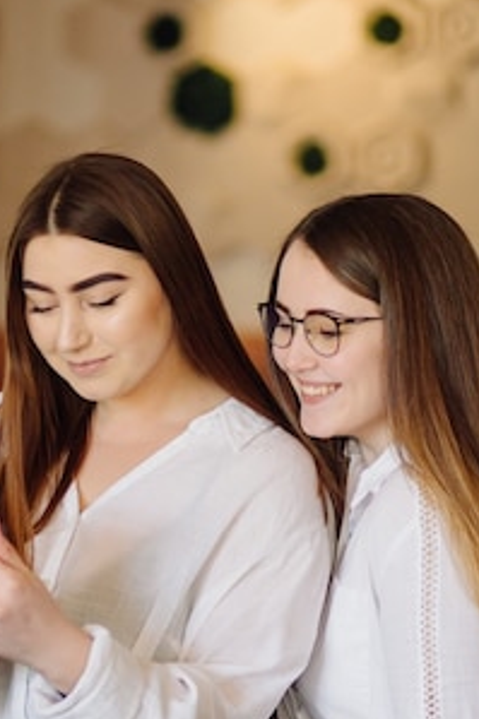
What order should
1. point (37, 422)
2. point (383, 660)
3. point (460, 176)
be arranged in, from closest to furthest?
point (383, 660) < point (37, 422) < point (460, 176)

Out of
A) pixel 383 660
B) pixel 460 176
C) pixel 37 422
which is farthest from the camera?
pixel 460 176

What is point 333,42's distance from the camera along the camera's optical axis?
740 centimetres

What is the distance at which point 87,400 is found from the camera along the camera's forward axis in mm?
2193

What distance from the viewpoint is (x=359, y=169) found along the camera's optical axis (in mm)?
7383

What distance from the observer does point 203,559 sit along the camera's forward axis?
2026 millimetres

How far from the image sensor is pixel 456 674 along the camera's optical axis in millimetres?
1789

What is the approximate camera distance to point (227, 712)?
1.92 meters

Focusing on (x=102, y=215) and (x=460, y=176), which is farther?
(x=460, y=176)

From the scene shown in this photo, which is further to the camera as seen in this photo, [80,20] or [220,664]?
[80,20]

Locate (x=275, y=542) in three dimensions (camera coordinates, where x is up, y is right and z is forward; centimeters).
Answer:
(-16, 3, 198)

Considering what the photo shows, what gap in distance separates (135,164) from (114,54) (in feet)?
18.2

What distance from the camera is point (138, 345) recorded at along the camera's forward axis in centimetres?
208

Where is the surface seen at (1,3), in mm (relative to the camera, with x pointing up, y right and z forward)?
(1207, -810, 7630)

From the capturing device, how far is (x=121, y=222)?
2069mm

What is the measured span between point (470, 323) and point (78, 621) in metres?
0.47

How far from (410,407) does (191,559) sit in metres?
0.28

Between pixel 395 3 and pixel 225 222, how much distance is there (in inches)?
35.6

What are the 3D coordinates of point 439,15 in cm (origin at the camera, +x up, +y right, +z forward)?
(111, 65, 734)

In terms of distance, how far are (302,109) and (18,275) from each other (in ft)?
17.6

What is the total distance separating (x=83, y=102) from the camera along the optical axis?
299 inches

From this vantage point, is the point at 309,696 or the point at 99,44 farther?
the point at 99,44

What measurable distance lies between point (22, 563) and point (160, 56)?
227 inches
